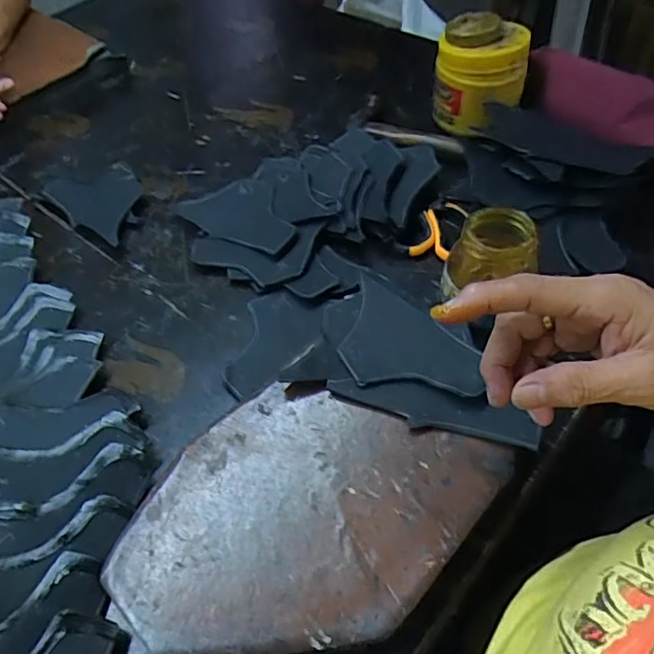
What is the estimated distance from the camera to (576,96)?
55.6cm

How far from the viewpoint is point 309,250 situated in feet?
1.67

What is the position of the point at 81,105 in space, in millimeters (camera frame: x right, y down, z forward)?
(-324, -293, 739)

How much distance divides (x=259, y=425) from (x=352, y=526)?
0.10 metres

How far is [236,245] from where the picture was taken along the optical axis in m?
0.53

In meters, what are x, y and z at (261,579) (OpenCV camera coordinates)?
(-0.038, 0.148, 0.327)

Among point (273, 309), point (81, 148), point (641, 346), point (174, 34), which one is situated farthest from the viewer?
point (174, 34)

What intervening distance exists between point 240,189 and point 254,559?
0.37 meters

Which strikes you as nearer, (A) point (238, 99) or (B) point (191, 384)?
(B) point (191, 384)

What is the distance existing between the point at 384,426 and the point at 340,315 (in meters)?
0.10

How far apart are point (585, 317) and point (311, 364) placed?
0.20m

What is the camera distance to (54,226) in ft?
1.94

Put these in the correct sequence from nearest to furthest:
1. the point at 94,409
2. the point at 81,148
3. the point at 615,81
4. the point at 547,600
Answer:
the point at 547,600 → the point at 94,409 → the point at 615,81 → the point at 81,148

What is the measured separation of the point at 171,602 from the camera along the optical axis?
32.1 centimetres

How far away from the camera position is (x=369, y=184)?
0.54m

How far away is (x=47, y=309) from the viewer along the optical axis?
0.49 meters

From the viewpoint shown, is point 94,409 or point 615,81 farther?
point 615,81

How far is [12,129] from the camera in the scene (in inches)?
27.64

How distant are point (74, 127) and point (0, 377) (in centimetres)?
40.9

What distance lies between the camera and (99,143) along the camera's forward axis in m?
0.69

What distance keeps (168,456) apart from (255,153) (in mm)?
381

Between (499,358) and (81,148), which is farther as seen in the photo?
(81,148)

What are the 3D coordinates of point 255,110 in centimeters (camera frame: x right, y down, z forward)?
(-9.0, -27.5, 71.0)
